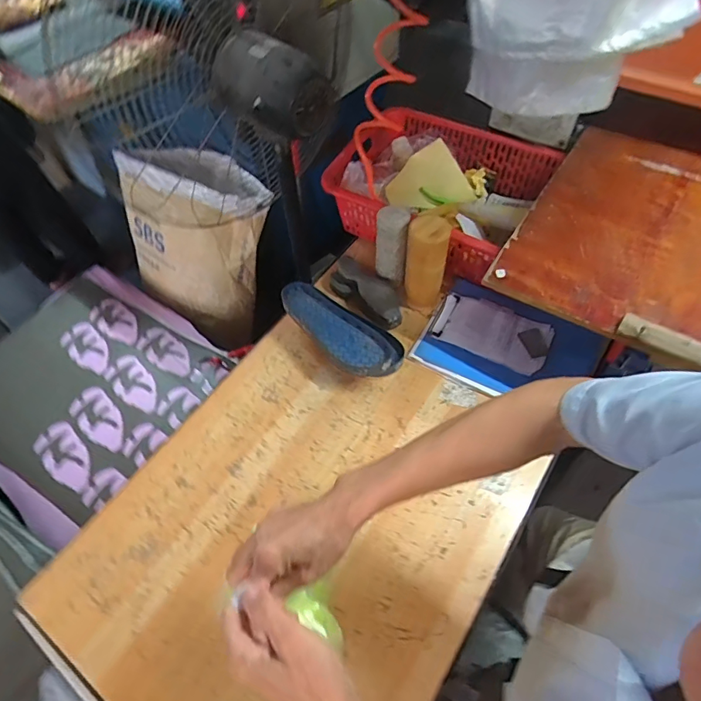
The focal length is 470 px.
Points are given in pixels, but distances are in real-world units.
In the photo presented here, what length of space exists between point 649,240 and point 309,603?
0.786 metres

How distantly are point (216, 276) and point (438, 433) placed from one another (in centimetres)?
126.2

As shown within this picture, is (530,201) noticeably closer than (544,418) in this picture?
No

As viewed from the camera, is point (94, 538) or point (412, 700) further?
point (94, 538)

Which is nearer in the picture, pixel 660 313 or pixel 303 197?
pixel 660 313

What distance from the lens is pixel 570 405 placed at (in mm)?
426

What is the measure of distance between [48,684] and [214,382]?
2.509 feet

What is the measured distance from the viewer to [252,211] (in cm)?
142.8

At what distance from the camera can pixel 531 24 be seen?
21.81 inches

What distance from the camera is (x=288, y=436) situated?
884mm

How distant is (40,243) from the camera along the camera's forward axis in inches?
74.23

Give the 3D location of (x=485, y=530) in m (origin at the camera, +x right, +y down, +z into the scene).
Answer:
(0.223, 0.296, 0.772)

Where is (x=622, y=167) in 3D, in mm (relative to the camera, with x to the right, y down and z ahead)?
(528, -356, 910)

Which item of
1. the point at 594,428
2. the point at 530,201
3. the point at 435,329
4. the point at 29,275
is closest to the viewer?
the point at 594,428

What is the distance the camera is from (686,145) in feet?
2.873

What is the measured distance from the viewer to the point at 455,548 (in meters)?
0.758

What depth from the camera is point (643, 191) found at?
0.865 meters

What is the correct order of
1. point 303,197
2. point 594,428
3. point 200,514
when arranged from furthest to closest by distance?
point 303,197, point 200,514, point 594,428

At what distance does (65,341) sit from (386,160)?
44.93 inches

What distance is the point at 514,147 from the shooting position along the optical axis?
1.060 m

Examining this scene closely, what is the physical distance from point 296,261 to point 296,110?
64.9cm

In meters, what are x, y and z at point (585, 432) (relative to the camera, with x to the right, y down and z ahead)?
(0.200, 0.070, 0.399)

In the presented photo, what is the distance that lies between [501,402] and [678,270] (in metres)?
0.528
